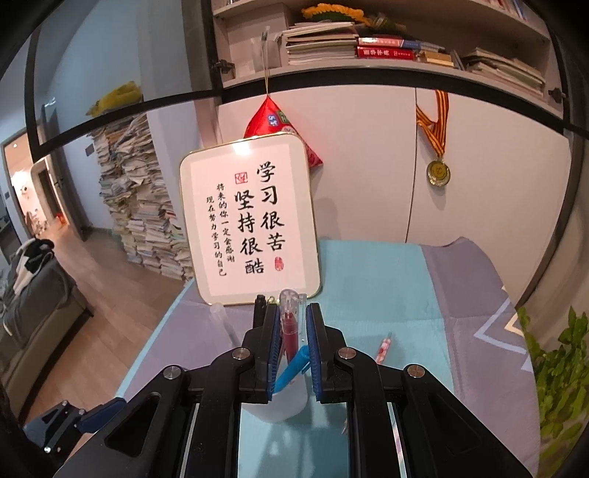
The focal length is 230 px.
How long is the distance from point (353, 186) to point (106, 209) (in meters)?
2.487

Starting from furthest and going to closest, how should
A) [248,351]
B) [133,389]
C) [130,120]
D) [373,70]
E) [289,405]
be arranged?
[130,120] > [373,70] > [133,389] > [289,405] > [248,351]

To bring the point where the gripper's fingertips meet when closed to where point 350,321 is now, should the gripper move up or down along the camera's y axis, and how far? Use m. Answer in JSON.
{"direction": "down", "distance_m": 0.060}

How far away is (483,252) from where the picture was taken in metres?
0.352

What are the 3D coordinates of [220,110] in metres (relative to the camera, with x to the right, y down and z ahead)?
(-0.201, -0.394, 0.526)

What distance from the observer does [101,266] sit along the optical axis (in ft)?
4.857

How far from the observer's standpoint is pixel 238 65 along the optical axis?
0.498m

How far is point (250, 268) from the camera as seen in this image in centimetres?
32.5

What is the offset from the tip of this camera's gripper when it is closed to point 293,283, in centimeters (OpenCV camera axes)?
(0.0, 1.1, 19.8)

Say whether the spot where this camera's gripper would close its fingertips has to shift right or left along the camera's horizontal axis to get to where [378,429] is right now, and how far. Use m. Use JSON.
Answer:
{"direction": "right", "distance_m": 0.021}

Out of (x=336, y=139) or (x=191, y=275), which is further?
(x=191, y=275)

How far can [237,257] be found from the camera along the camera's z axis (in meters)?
0.323

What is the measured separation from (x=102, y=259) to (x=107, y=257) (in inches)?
2.60

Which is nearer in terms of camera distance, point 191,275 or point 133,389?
point 133,389

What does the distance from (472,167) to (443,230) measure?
0.194 m

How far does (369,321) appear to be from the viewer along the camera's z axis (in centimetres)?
28.6

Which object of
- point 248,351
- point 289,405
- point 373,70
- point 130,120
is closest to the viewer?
point 248,351

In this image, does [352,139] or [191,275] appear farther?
[191,275]

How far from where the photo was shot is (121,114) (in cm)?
28.4

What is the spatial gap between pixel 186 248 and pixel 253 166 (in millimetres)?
840

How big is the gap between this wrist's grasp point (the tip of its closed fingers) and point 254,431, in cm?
17.1

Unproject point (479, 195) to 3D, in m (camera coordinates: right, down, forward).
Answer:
(0.473, -0.142, 0.417)

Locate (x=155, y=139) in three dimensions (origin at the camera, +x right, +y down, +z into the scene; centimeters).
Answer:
(-44.8, -36.4, 57.7)

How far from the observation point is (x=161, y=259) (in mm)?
1186

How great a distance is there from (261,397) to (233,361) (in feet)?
0.055

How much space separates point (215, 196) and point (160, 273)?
1.251 meters

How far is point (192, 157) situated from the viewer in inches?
11.66
